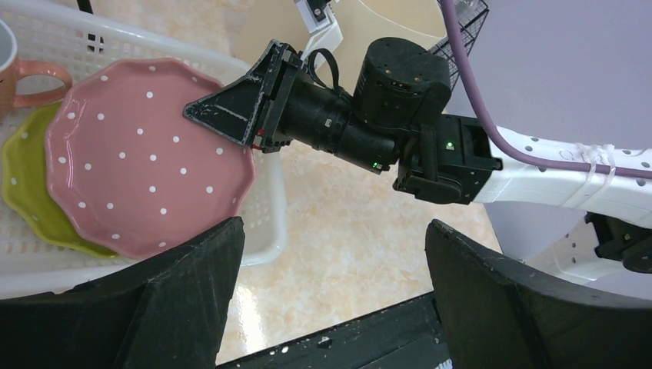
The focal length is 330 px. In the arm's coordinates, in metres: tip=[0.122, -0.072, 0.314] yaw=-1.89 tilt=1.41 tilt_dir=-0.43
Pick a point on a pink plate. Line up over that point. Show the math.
Pink plate: at (147, 170)
Where the gripper would land: (175, 311)
Error right in the image: about -0.071 m
Error up in the image: about 0.117 m
Image right, in the arm's axes = (cos(yaw), sin(yaw)) = (cos(-1.89), sin(-1.89)) = (-0.314, -0.949)
Image up, in the arm's axes = (-sin(yaw), cos(yaw)) = (0.949, -0.314)
Move = error right * image right + error up * image up = -0.071 * (-0.314, -0.949) + 0.117 * (0.949, -0.314) = (0.133, 0.031) m
Goal = tip + move = (0.122, -0.072) + (0.133, 0.031) = (0.255, -0.041) m
Distance to move = sqrt(0.133^2 + 0.031^2) = 0.137 m
Lined up already (within 0.02 m)? 0.137 >= 0.02, so no
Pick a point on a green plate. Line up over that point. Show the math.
Green plate: at (31, 208)
Where the gripper would land: (175, 311)
Error right in the image: about -0.152 m
Error up in the image: about 0.074 m
Image right, in the arm's axes = (cos(yaw), sin(yaw)) = (cos(-1.89), sin(-1.89)) = (-0.314, -0.949)
Image up, in the arm's axes = (-sin(yaw), cos(yaw)) = (0.949, -0.314)
Move = error right * image right + error up * image up = -0.152 * (-0.314, -0.949) + 0.074 * (0.949, -0.314) = (0.118, 0.121) m
Goal = tip + move = (0.122, -0.072) + (0.118, 0.121) = (0.240, 0.049) m
Distance to move = sqrt(0.118^2 + 0.121^2) = 0.169 m
Lined up already (within 0.02 m)? 0.169 >= 0.02, so no
